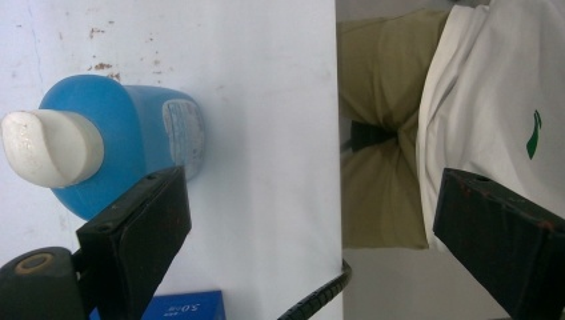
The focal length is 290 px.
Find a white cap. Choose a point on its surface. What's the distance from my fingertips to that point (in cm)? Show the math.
Where the fingertips would meet: pixel (307, 179), depth ≈ 11.4 cm
White cap: pixel (48, 148), depth ≈ 10.2 cm
Ahead = object depth - fingertip depth = 10.2 - 11.4 = -1.2 cm
Right of the fingertips ≈ -9.3 cm
Down from the fingertips ≈ -1.2 cm
Total distance = √(ahead² + right² + down²) = √((-1.2)² + (-9.3)² + (-1.2)²) = 9.5 cm
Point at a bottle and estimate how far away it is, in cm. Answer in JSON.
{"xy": [125, 134], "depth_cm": 13.0}
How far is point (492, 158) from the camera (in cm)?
31.4
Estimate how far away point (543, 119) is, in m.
0.290
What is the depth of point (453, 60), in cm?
34.1
